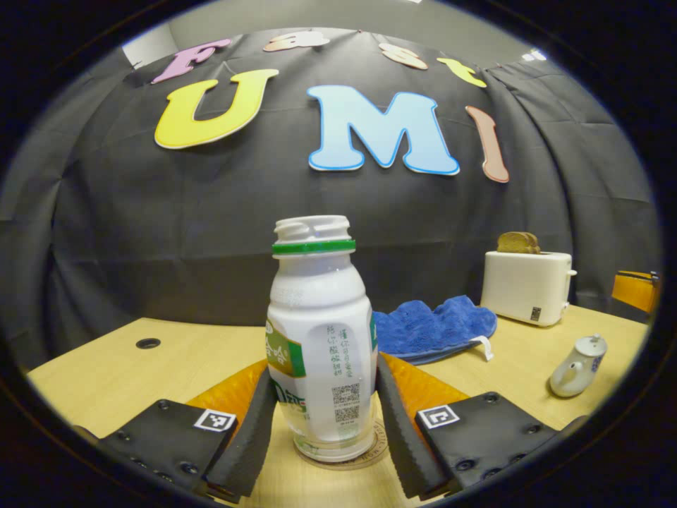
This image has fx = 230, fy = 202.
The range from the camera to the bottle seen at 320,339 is 0.085 m.
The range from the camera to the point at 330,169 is 0.451 m.
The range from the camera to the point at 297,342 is 0.084 m.
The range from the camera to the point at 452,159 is 0.507 m.
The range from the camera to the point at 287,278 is 0.093 m.
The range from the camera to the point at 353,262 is 0.478 m.
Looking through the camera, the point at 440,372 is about 0.256 m away.
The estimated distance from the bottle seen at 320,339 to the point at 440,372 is 0.274 m.
